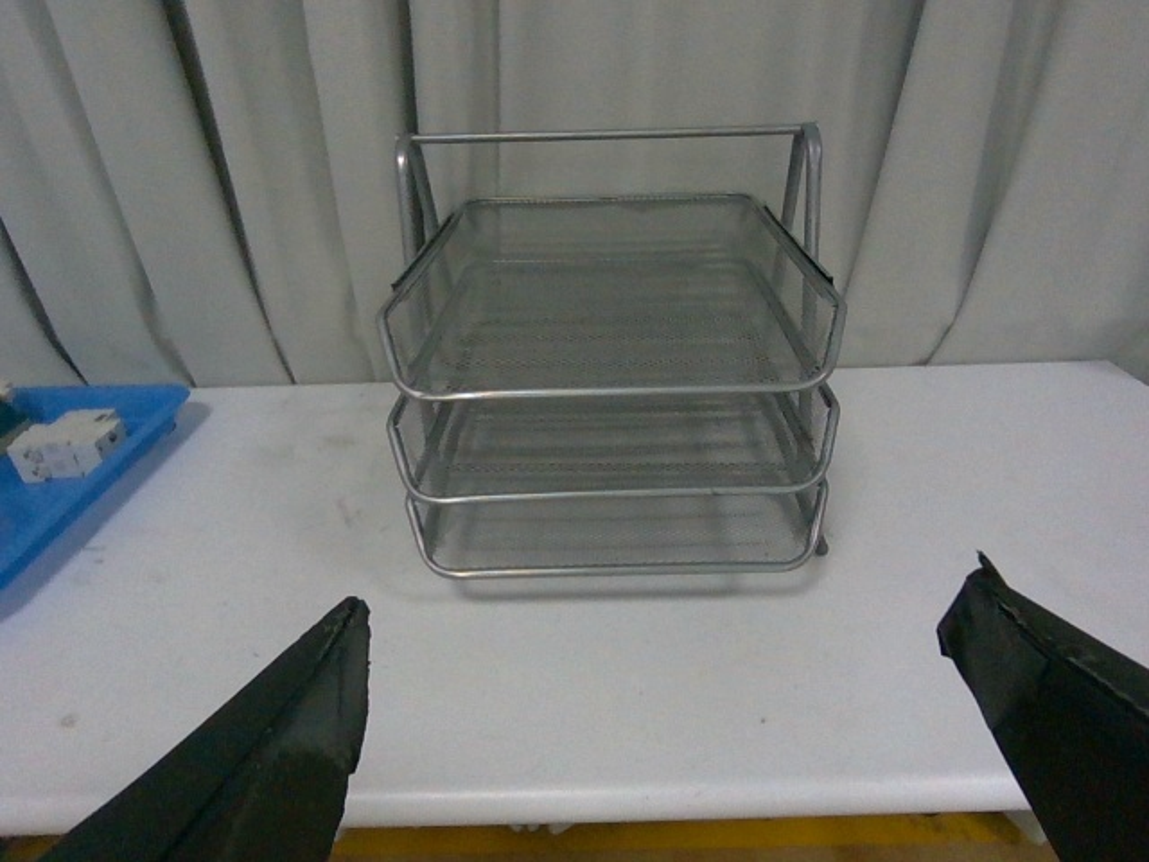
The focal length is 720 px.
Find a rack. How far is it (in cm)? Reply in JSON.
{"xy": [668, 300], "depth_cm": 68.5}
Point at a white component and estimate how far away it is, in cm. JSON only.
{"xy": [69, 448], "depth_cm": 59.0}
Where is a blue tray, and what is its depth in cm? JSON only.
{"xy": [38, 512], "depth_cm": 56.3}
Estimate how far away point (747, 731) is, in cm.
38.1
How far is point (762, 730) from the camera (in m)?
0.382
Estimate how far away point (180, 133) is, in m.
0.589
